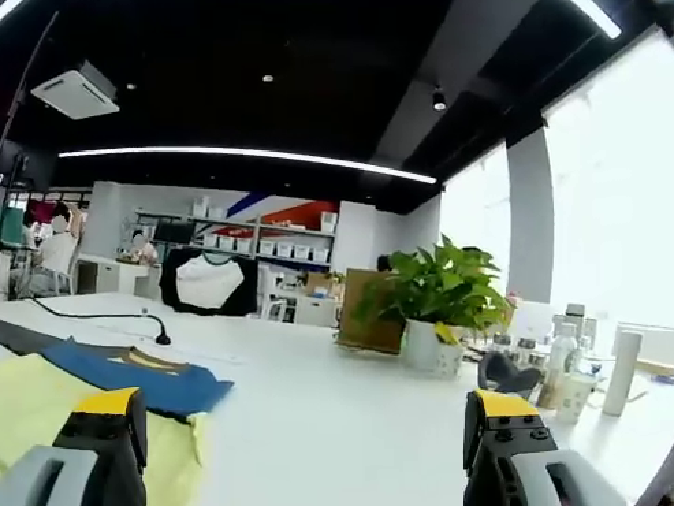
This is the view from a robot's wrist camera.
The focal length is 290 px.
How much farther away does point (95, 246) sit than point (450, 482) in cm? 455.6
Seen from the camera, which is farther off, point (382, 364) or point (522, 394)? point (382, 364)
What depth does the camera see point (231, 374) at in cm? 48.2
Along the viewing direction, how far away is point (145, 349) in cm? 48.2
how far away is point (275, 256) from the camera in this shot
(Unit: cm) 512.7
